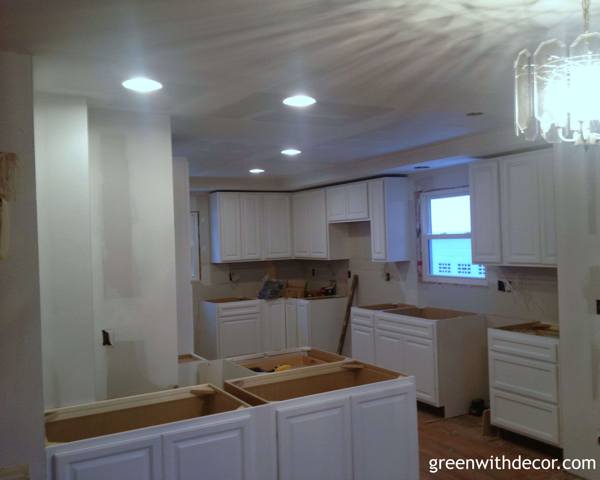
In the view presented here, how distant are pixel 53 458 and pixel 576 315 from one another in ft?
10.3

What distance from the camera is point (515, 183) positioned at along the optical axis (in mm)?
4227

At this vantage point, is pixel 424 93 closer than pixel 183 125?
Yes

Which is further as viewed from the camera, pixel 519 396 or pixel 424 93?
pixel 519 396

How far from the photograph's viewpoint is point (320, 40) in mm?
2094

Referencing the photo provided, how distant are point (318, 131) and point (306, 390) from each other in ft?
6.04

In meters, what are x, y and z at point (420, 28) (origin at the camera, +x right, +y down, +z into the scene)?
(0.46, -0.80, 2.01)

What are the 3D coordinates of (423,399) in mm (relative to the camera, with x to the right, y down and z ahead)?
(1119, 1444, 4820)

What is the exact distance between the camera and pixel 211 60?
7.50 feet

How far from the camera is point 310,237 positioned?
6723 millimetres

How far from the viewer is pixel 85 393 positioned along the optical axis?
9.07ft

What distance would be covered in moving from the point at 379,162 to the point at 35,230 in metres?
3.73

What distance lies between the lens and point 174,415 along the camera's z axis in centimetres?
267

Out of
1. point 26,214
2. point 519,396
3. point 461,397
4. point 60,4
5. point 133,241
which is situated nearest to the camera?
point 60,4

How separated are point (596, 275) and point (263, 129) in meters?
2.39

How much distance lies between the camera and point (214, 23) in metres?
1.91

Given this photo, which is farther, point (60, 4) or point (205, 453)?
point (205, 453)

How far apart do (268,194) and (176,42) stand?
4.84 meters

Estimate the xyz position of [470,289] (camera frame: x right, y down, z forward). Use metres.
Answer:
(1.63, 0.47, 5.07)

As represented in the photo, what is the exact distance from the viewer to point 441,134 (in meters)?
4.16

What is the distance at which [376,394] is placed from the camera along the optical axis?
2.75 m

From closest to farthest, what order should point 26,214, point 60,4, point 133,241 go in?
point 60,4
point 26,214
point 133,241

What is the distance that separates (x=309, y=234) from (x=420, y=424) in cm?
287
